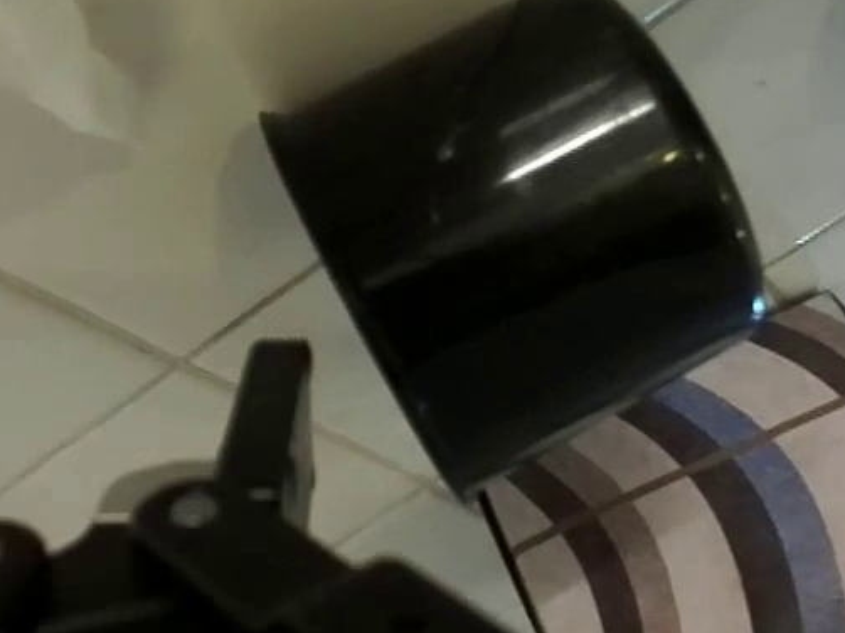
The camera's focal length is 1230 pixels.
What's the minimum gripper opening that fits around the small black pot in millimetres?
Something like 59 millimeters.
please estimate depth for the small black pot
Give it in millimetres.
Looks like 181 millimeters.
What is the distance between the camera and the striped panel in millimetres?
I'd estimate 312 millimeters.
